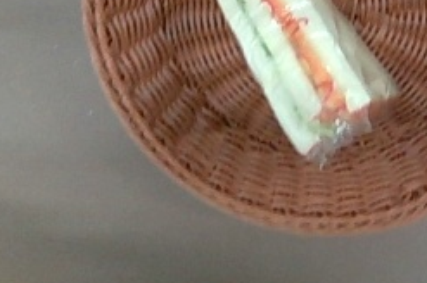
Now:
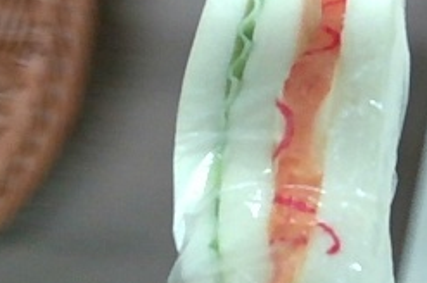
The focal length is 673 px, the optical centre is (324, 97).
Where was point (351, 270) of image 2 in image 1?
out of view
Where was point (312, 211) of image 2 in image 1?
out of view
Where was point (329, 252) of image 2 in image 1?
out of view
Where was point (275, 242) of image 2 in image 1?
out of view
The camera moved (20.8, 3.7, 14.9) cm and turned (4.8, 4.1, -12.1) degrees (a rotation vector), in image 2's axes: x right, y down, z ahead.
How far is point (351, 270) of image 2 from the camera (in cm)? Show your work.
In image 1: out of view, so can't triangulate
Estimated depth ≈ 12.6 cm
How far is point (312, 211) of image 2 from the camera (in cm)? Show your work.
In image 1: out of view, so can't triangulate
Estimated depth ≈ 13.0 cm
